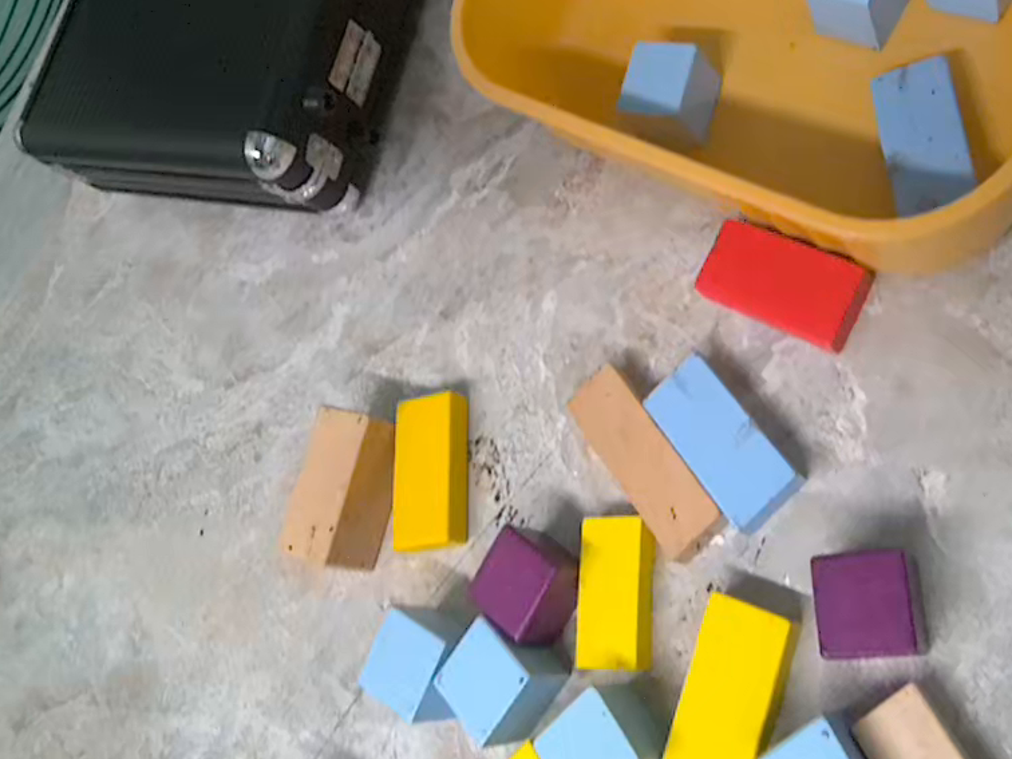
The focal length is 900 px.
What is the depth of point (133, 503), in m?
0.46
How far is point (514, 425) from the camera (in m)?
0.39
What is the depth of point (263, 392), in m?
0.45
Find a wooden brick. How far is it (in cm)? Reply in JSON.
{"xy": [339, 499], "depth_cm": 37.1}
